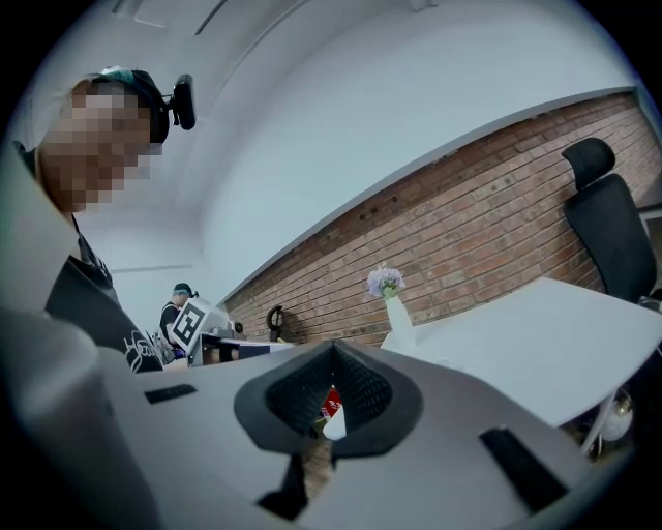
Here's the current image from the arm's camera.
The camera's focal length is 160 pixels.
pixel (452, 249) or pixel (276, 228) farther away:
pixel (276, 228)
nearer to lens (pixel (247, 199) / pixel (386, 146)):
pixel (386, 146)
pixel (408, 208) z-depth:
705 millimetres
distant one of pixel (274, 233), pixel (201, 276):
pixel (201, 276)
